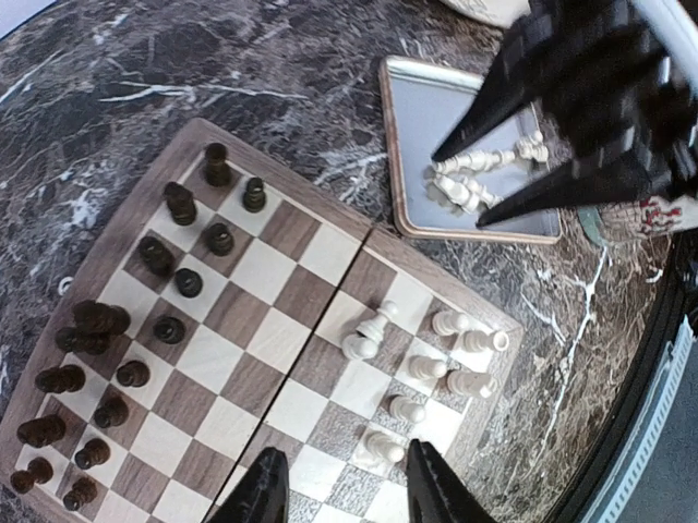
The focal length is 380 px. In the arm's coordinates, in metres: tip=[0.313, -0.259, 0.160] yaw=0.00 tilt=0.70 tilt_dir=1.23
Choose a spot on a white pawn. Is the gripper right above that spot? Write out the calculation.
White pawn: pixel (404, 409)
Spot straight below the gripper: (290, 404)
Offset right in the image ≈ 0.065 m
Offset up in the image ≈ -0.005 m
Image right, in the arm's axes = (cos(yaw), sin(yaw)) = (cos(0.00), sin(0.00)) = (1.000, 0.000)
Image up, in the arm's axes = (-sin(yaw), cos(yaw)) = (0.000, 1.000)
Move = offset right · image right + offset up · image up = 0.065 · (1.000, 0.000) + (-0.005) · (0.000, 1.000) = (0.065, -0.005) m
New position = tip + move = (0.313, -0.259) + (0.065, -0.005) = (0.378, -0.264) m
Length of the move = √(0.065² + (-0.005)²) = 0.065 m
Lined up (within 0.02 m)? 0.065 ≥ 0.02, so no
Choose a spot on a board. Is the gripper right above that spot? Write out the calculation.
Board: pixel (257, 359)
Spot straight below the gripper: (290, 404)
Offset right in the image ≈ -0.019 m
Offset up in the image ≈ 0.027 m
Image right, in the arm's axes = (cos(yaw), sin(yaw)) = (cos(0.00), sin(0.00)) = (1.000, 0.000)
Image up, in the arm's axes = (-sin(yaw), cos(yaw)) = (0.000, 1.000)
Move = offset right · image right + offset up · image up = -0.019 · (1.000, 0.000) + 0.027 · (0.000, 1.000) = (-0.019, 0.027) m
New position = tip + move = (0.313, -0.259) + (-0.019, 0.027) = (0.294, -0.232) m
Length of the move = √((-0.019)² + 0.027²) = 0.033 m
Lined up (within 0.02 m)? 0.033 ≥ 0.02, so no
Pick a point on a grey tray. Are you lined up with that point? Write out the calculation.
Grey tray: pixel (428, 97)
Spot straight below the gripper: (290, 404)
Offset right in the image ≈ 0.123 m
Offset up in the image ≈ 0.251 m
Image right, in the arm's axes = (cos(yaw), sin(yaw)) = (cos(0.00), sin(0.00)) = (1.000, 0.000)
Image up, in the arm's axes = (-sin(yaw), cos(yaw)) = (0.000, 1.000)
Move = offset right · image right + offset up · image up = 0.123 · (1.000, 0.000) + 0.251 · (0.000, 1.000) = (0.123, 0.251) m
New position = tip + move = (0.313, -0.259) + (0.123, 0.251) = (0.436, -0.008) m
Length of the move = √(0.123² + 0.251²) = 0.280 m
Lined up (within 0.02 m)? 0.280 ≥ 0.02, so no
